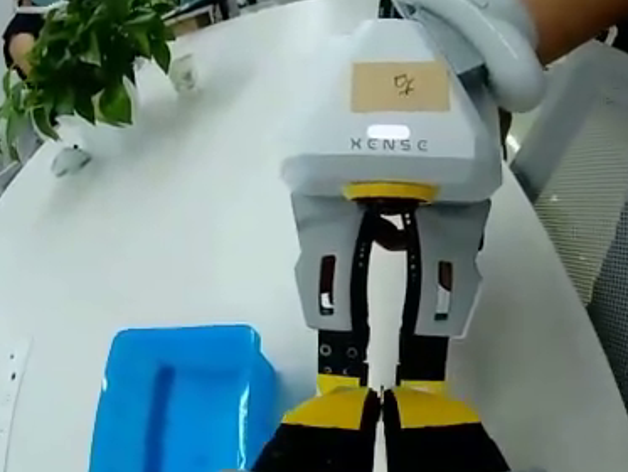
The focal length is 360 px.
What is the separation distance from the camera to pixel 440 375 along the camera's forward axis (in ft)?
0.473

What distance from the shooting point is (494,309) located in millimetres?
230

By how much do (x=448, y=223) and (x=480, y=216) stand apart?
14 mm

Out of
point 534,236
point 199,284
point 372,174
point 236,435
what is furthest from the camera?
point 199,284

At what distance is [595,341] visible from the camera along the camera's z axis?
185 mm

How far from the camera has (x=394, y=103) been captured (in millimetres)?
81

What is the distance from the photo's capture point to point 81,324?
32.0 cm

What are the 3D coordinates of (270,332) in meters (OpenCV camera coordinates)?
(-0.035, 0.074, 0.267)

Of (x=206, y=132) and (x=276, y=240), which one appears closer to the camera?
(x=276, y=240)

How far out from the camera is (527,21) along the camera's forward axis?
0.233ft

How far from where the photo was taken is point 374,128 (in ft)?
0.269

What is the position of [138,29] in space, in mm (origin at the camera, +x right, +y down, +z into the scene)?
(-295, -318, 448)

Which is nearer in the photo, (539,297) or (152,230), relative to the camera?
(539,297)

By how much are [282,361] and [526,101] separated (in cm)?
22.5

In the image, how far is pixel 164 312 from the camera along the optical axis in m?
0.305

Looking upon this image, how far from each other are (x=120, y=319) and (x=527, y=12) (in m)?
0.378

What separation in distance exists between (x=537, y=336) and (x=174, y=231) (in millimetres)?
368

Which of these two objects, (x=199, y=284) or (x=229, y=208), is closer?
(x=199, y=284)

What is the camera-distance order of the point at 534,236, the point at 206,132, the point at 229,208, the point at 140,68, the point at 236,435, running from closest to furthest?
the point at 236,435 → the point at 534,236 → the point at 229,208 → the point at 206,132 → the point at 140,68

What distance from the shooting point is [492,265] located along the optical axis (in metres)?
0.256

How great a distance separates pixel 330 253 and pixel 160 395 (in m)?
0.197

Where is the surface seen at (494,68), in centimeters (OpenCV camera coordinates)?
(4.7, -4.6, 8.0)

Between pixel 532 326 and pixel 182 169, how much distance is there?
46.0 centimetres
